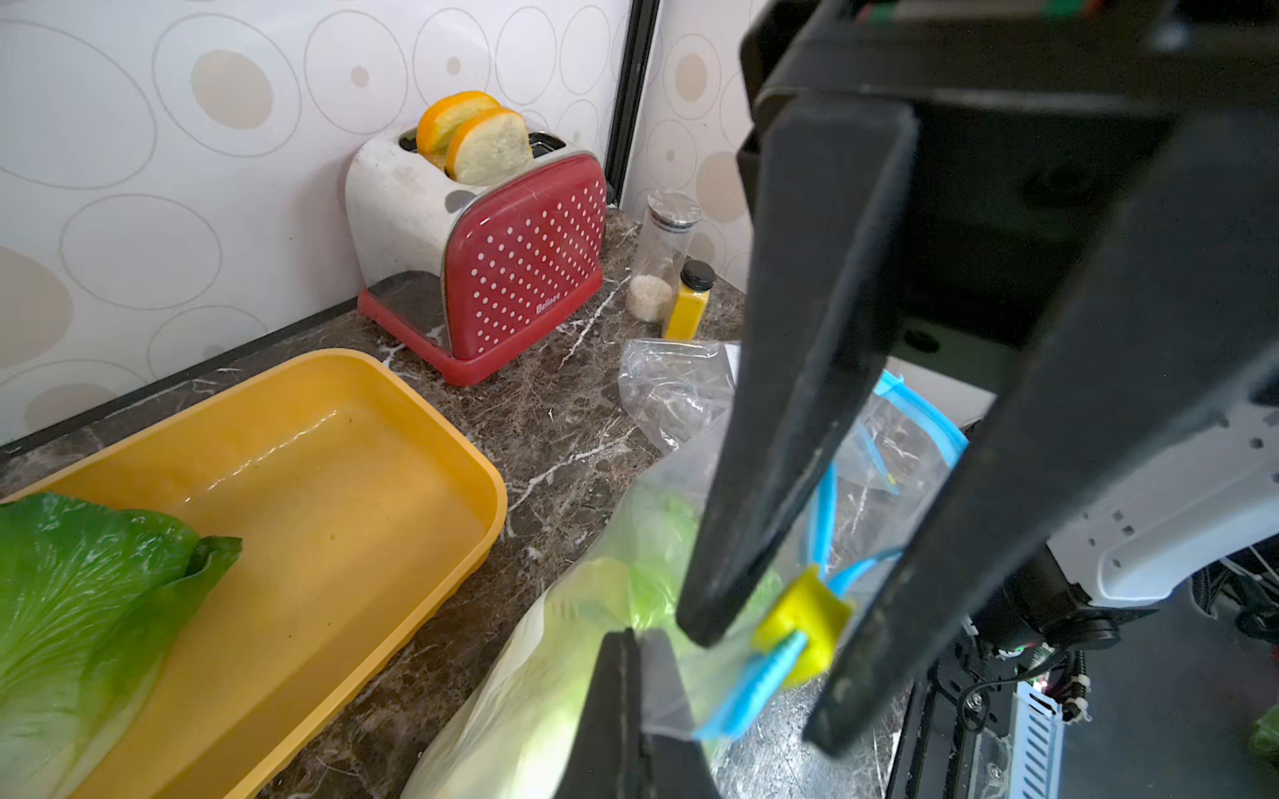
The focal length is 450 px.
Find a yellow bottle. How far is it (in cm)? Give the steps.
Pixel: (695, 275)
Edges: (676, 339), (702, 262)
Size in pixels = sqrt((702 - 676)^2 + (339 - 262)^2) = 81 px
Physical size ≈ 10.2 cm
Depth = focal length * physical size / size in pixels = 450 * 10.2 / 81 = 56.7 cm
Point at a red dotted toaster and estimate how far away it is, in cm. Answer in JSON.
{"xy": [477, 259], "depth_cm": 41.2}
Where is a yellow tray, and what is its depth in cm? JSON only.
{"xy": [317, 461], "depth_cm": 41.6}
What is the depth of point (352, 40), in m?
0.44
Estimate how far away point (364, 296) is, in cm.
50.6
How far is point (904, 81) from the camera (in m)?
0.06
